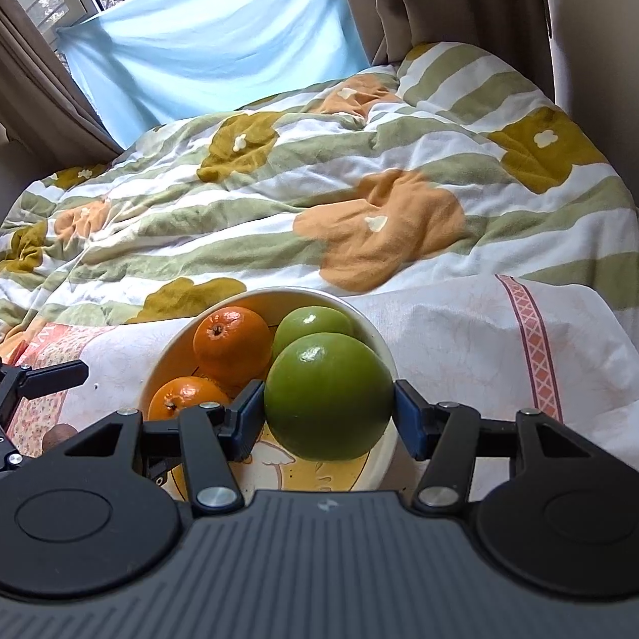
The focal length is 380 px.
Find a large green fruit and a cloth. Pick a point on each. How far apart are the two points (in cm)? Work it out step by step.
Large green fruit: pixel (327, 388), depth ≈ 11.7 cm
Cloth: pixel (167, 55), depth ≈ 114.5 cm
Gap in the image plane ≈ 115.7 cm
Depth gap = 114.5 − 11.7 = 102.8 cm
Straight-line distance = √(gap in the image plane² + depth gap²) = √(115.7² + 102.8²) = 154.8 cm
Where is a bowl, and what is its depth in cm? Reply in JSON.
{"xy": [271, 468], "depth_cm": 23.0}
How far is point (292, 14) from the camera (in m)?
1.042
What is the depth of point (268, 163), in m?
0.761
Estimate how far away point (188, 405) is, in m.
0.221
